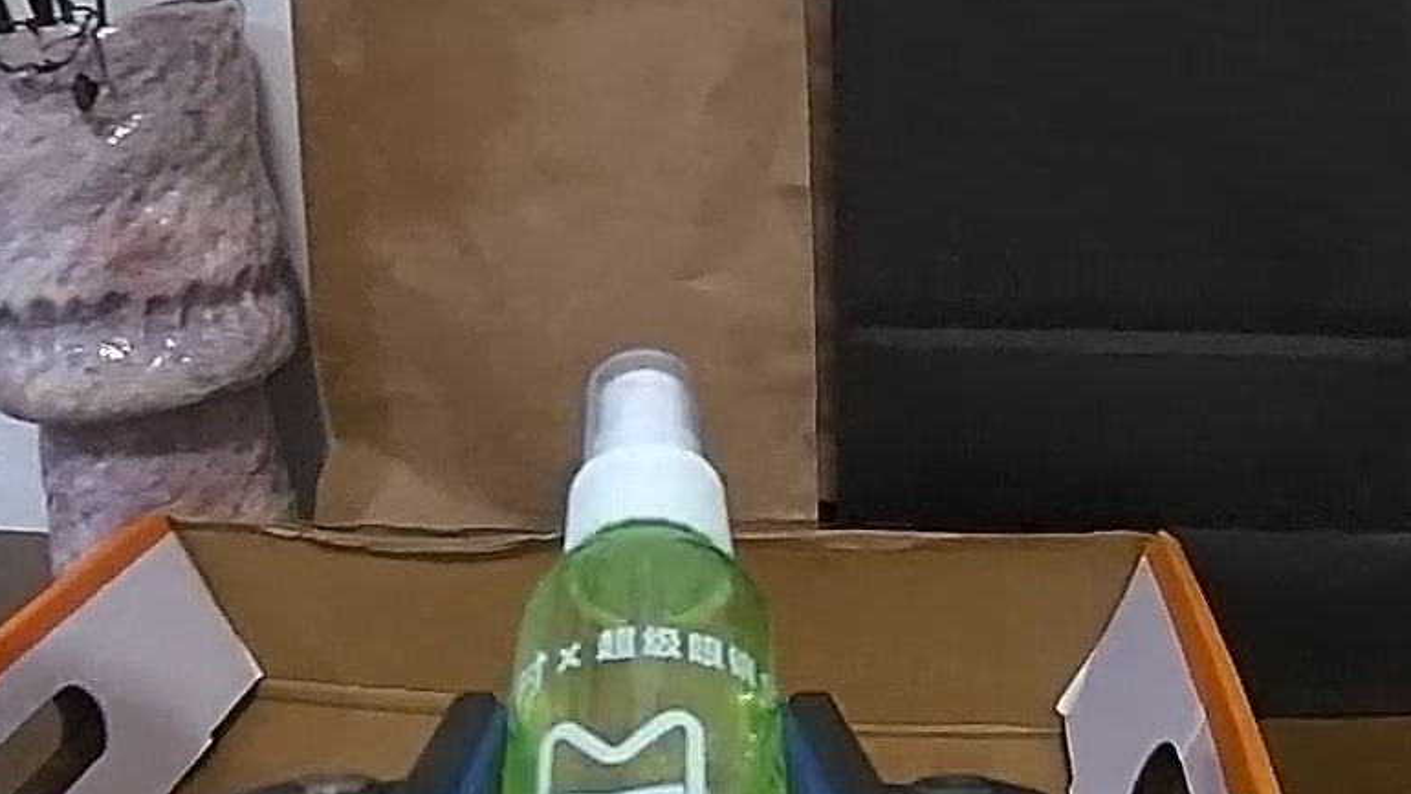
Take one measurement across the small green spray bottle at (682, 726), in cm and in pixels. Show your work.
Actual span ≈ 2.6 cm
Opposite edges: (510, 726), (779, 726)
Span in the image = 779 − 510 = 269 px
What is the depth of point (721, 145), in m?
0.44
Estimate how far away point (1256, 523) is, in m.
0.39
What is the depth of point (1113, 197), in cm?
37.8
